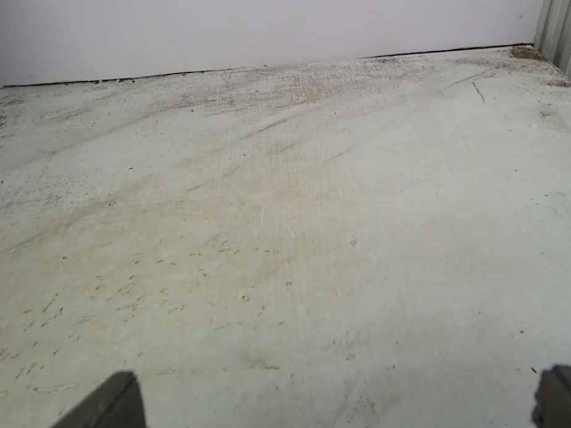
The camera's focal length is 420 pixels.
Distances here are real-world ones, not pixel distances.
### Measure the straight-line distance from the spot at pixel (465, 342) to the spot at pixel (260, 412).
4.1 inches

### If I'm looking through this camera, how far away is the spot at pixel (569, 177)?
11.3 inches

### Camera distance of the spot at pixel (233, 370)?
8.7 inches

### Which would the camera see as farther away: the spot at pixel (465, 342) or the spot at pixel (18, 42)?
the spot at pixel (18, 42)

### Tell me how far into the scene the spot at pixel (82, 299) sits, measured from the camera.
10.3 inches

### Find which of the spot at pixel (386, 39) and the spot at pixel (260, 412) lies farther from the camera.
the spot at pixel (386, 39)

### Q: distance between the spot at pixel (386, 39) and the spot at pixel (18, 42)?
14.6 inches

